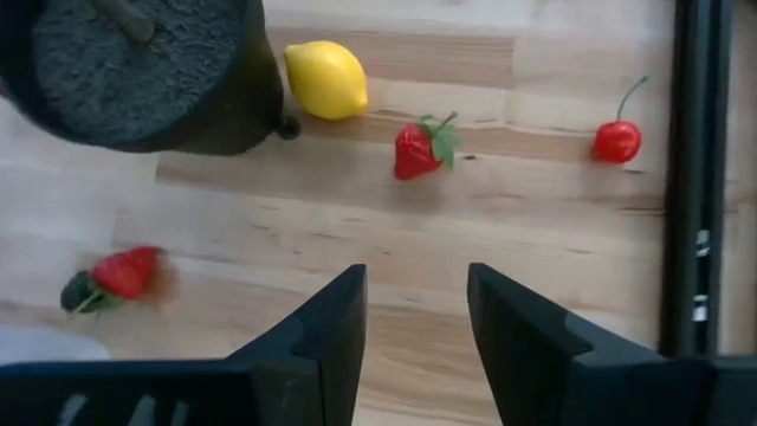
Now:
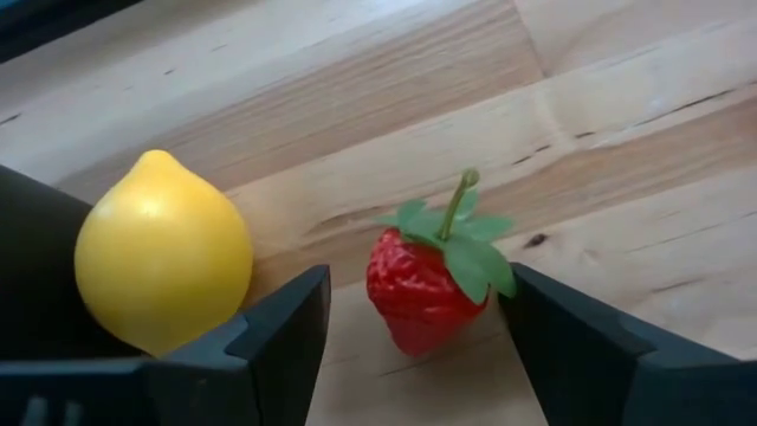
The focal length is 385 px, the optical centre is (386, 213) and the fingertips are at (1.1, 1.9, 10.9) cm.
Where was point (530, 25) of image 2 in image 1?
[514, 61]
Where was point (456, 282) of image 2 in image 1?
[432, 152]
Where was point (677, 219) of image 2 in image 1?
[528, 172]
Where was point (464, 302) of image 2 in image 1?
[432, 160]
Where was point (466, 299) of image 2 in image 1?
[434, 160]
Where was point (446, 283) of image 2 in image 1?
[428, 151]
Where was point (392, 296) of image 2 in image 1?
[405, 147]
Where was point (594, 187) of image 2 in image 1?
[502, 145]
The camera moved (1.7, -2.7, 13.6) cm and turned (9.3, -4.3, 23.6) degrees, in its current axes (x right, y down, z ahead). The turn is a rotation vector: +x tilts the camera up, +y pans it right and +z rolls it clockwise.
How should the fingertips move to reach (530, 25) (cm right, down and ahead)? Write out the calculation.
Same point in image 1: (514, 61)
Lens distortion: small
With the camera's turn undone = (514, 61) rotated by (-9.3, 4.3, -23.6) degrees = (480, 84)
Disparity in y = 84 - 25 = 59 px
Pixels from centre = 84 - 213 = -129 px
Depth = (focal length × move down - pixels from centre × move ahead) / disparity = (385 × (-2.7) - (-129) × 13.6) / 59 = (-1039.5 - (-1754.4)) / 59 = 714.9 / 59 = 12.1 cm
Right of the camera = (x - centre x) × depth / focal length = (530 - 386) × 12.1 / 385 = 4.5 cm
Down from the camera = (y - centre y) × depth / focal length = (25 - 213) × 12.1 / 385 = -5.9 cm
From the fingertips = (right, down, depth) - fingertips = (4.5, -5.9, 12.1) - (1.1, 1.9, 10.9) = (3.4, -7.8, 1.2) cm
If I closed now, would that point be between the fingertips? no
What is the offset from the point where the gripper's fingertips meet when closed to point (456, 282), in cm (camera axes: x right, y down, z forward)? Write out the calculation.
Same point in image 1: (432, 152)
Lens distortion: small
With the camera's turn undone = (432, 152) rotated by (-9.3, 4.3, -23.6) degrees = (444, 194)
Disparity in y = 194 - 282 = -88 px
Pixels from centre = 194 - 213 = -19 px
Depth = (focal length × move down - pixels from centre × move ahead) / disparity = (385 × (-2.7) - (-19) × 13.6) / (-88) = (-1039.5 - (-258.4)) / (-88) = -781.1 / (-88) = 8.9 cm
Right of the camera = (x - centre x) × depth / focal length = (456 - 386) × 8.9 / 385 = 1.6 cm
Down from the camera = (y - centre y) × depth / focal length = (282 - 213) × 8.9 / 385 = 1.6 cm
From the fingertips = (right, down, depth) - fingertips = (1.6, 1.6, 8.9) - (1.1, 1.9, 10.9) = (0.5, -0.3, -2.0) cm
If I closed now, would that point be between the fingertips? yes
